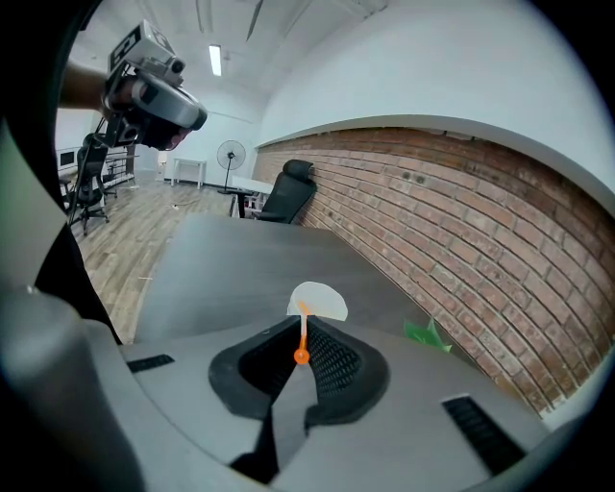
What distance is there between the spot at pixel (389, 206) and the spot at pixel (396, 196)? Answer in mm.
about 54mm
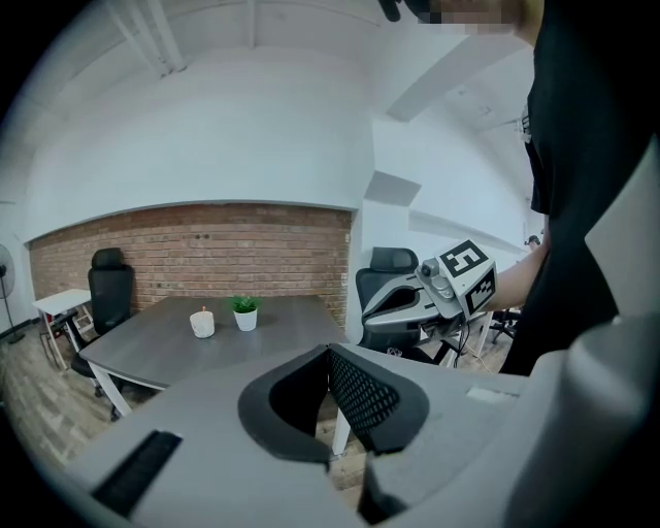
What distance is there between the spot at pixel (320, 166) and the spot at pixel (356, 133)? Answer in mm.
about 423mm
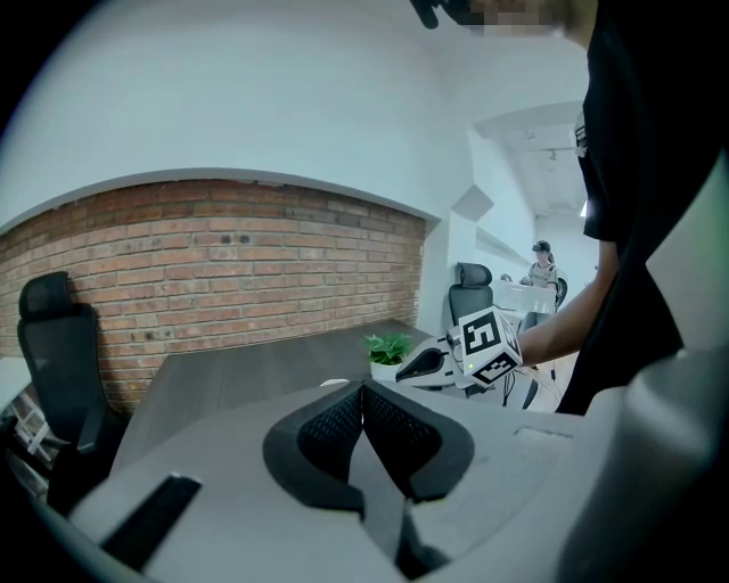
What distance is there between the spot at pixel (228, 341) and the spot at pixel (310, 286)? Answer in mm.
about 431mm
